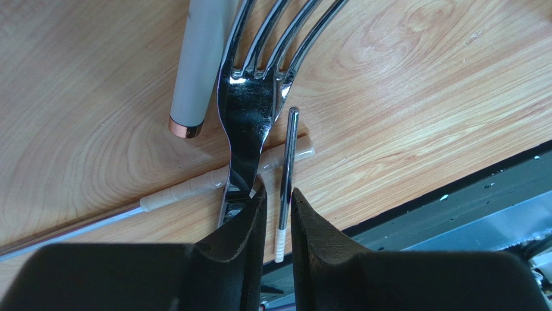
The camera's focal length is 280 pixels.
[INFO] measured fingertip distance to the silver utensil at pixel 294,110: 58 millimetres
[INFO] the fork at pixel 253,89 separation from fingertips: 73 millimetres
